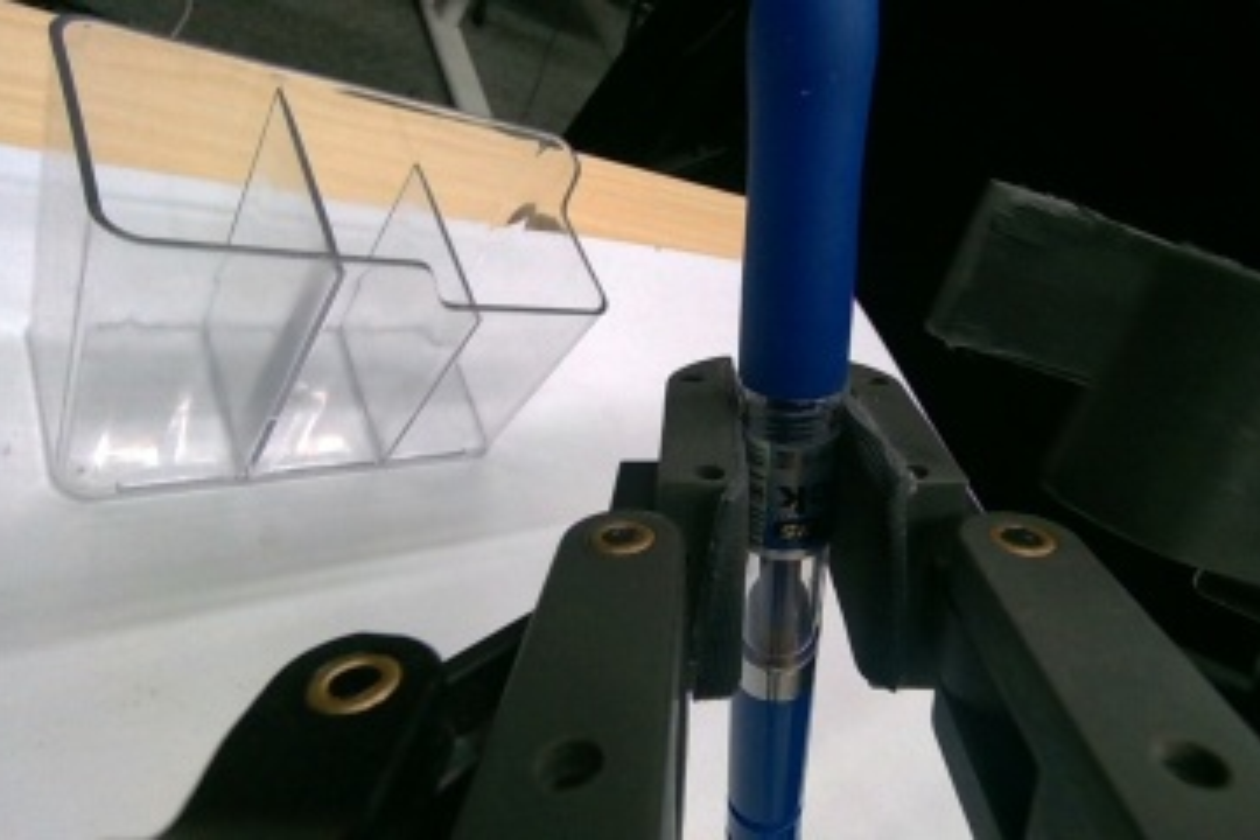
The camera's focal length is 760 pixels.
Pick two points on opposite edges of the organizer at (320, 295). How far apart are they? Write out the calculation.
Real size ≈ 11.4 cm
Edges: (304, 474), (335, 87)
Size in pixels = √((335 - 304)² + (474 - 87)²) = 388 px
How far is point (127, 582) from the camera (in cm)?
19.4
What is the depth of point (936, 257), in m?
1.131
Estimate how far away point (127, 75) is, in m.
0.165
